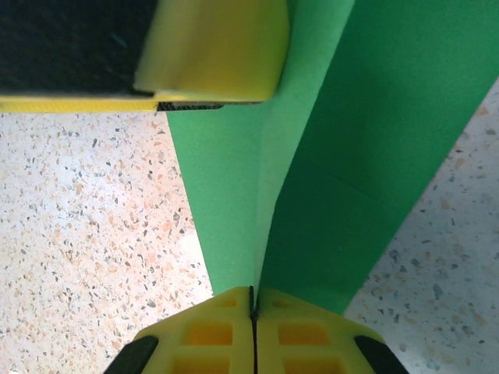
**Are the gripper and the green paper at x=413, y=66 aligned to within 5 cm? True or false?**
false

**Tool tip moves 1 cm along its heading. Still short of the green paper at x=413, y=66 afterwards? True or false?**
true

